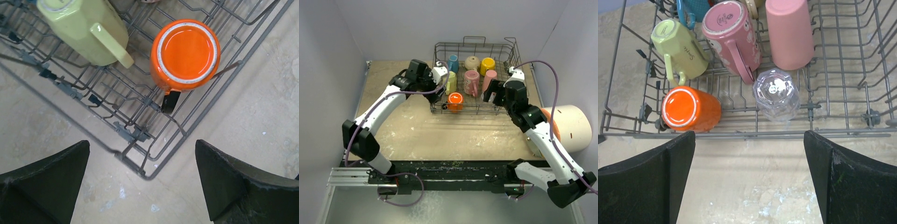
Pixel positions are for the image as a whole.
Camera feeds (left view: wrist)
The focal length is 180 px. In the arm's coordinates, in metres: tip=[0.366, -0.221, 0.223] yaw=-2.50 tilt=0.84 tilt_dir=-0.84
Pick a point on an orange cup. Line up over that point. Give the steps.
Orange cup: pixel (187, 53)
Where the gripper would land: (157, 127)
Error right in the image ≈ 0.043 m
Error up in the image ≈ 0.095 m
Image right, in the arm's axes = (cos(yaw), sin(yaw)) = (cos(-2.50), sin(-2.50)) = (-0.801, -0.598)
Image up, in the arm's axes = (-sin(yaw), cos(yaw)) = (0.598, -0.801)
Move = error right * image right + error up * image up = 0.043 * (-0.801, -0.598) + 0.095 * (0.598, -0.801) = (0.022, -0.102) m
New position = tip + move = (0.366, -0.221) + (0.022, -0.102) = (0.388, -0.323) m
Distance to move = sqrt(0.022^2 + (-0.102)^2) = 0.104 m
Already lined up (within 0.02 m)? 0.104 >= 0.02, so no
